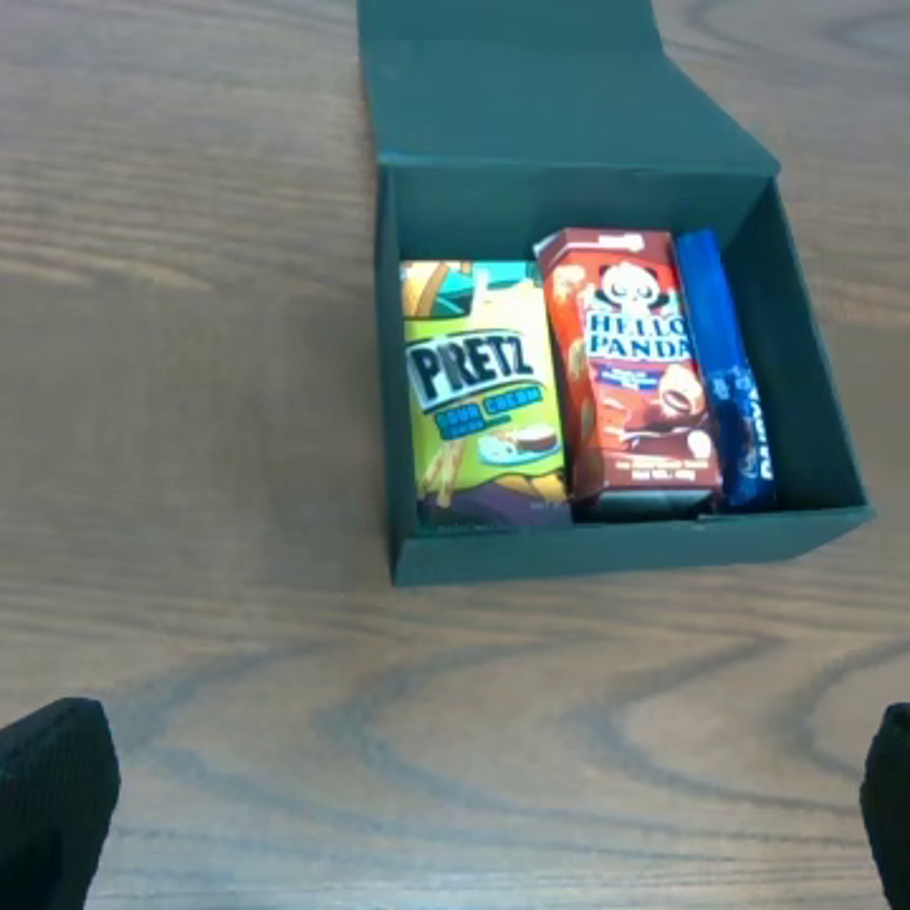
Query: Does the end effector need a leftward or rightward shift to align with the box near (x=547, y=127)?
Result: Right.
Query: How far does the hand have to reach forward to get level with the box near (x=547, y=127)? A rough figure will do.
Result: 38cm.
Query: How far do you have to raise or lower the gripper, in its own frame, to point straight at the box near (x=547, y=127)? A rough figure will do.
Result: Up by 4cm.
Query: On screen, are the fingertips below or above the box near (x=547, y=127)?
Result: Below.
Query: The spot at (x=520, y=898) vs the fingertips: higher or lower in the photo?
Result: Lower.
